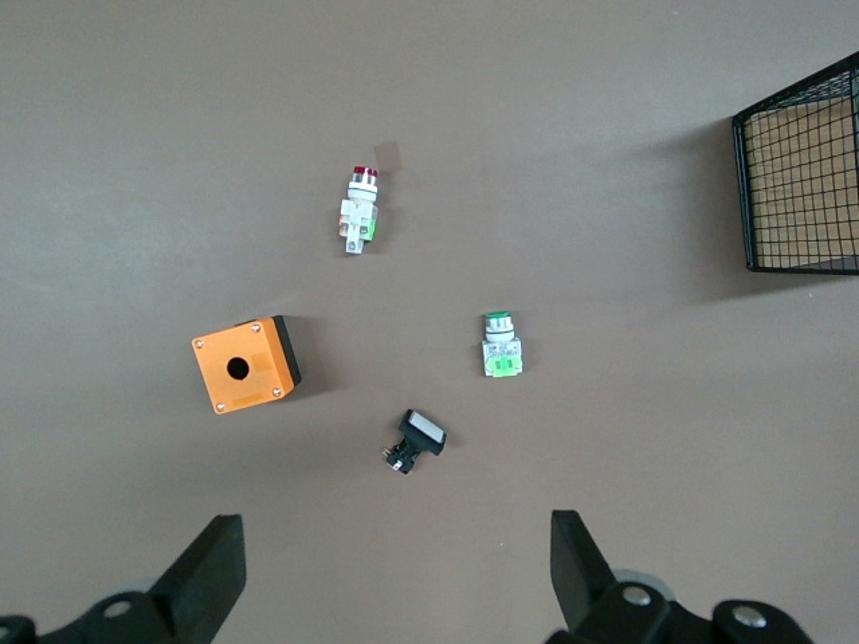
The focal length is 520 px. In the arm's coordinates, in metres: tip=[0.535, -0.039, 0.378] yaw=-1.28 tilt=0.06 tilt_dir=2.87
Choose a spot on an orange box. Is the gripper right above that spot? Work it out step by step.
Orange box: pixel (248, 368)
Spot straight below the gripper: (436, 334)
Offset right in the picture ≈ -0.178 m
Offset up in the picture ≈ -0.020 m
Picture right, in the arm's axes = (cos(yaw), sin(yaw)) = (cos(-1.28), sin(-1.28)) = (0.287, -0.958)
Picture up, in the arm's axes = (-sin(yaw), cos(yaw)) = (0.958, 0.287)
Move = offset right * picture right + offset up * picture up = -0.178 * (0.287, -0.958) + (-0.020) * (0.958, 0.287) = (-0.070, 0.165) m
Goal = tip + move = (0.535, -0.039) + (-0.070, 0.165) = (0.465, 0.126) m
Distance to move = sqrt((-0.070)^2 + 0.165^2) = 0.179 m
Lined up (within 0.02 m)? 0.179 >= 0.02, so no
